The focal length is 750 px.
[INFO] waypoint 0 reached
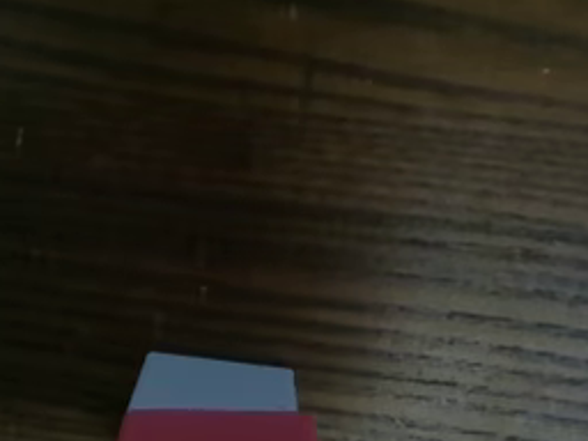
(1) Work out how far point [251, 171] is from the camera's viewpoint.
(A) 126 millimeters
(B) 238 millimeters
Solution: (A) 126 millimeters
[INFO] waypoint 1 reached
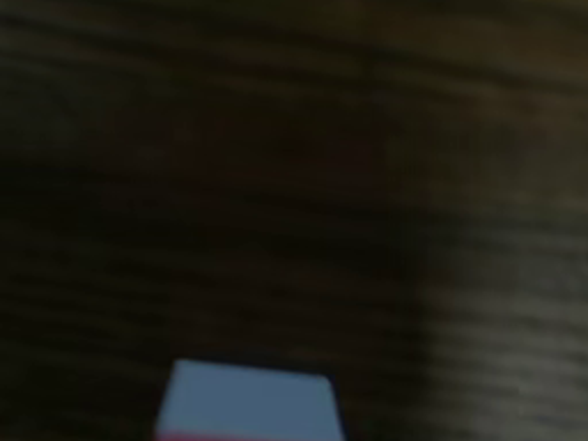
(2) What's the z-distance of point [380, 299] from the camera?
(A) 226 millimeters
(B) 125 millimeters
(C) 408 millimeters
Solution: (B) 125 millimeters
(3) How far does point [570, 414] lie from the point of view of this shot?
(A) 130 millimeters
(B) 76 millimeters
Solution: (A) 130 millimeters
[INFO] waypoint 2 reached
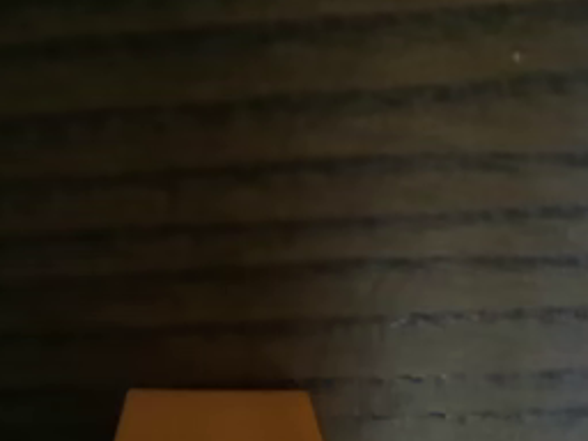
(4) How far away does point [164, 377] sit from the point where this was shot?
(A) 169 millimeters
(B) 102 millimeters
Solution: (B) 102 millimeters
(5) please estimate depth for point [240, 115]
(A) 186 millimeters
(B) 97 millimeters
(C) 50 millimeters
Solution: (B) 97 millimeters
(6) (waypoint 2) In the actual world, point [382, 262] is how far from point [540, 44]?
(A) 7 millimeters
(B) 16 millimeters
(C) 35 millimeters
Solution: (C) 35 millimeters
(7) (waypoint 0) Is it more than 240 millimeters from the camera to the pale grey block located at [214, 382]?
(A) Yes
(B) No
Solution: (B) No
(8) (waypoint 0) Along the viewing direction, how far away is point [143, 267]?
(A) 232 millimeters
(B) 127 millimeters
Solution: (B) 127 millimeters
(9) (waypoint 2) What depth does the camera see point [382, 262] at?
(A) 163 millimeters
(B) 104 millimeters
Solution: (B) 104 millimeters
